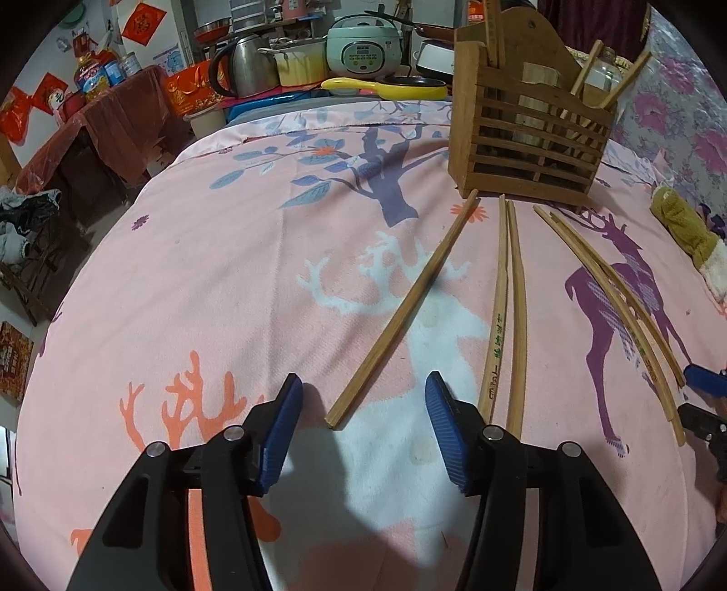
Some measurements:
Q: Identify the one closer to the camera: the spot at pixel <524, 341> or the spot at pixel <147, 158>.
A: The spot at pixel <524, 341>.
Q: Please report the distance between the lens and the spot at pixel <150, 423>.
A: Around 10.8 centimetres.
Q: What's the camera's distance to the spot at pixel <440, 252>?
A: Around 17.1 centimetres.
